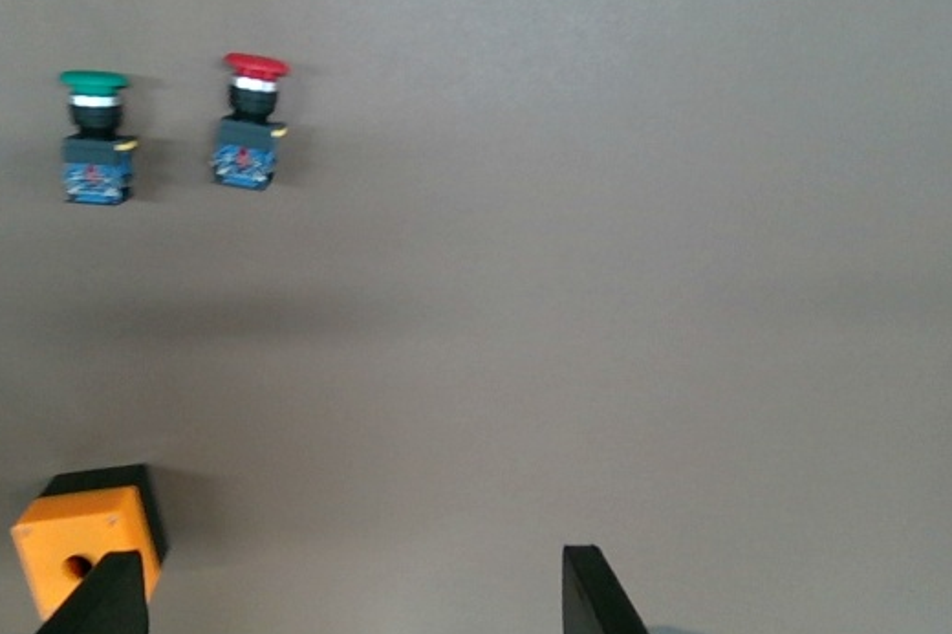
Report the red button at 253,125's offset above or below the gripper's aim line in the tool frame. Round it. Up 13 cm
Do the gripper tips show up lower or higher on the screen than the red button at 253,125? Lower
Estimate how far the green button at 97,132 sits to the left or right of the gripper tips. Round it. Left 17 cm
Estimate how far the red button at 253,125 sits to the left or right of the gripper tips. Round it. Left 8 cm
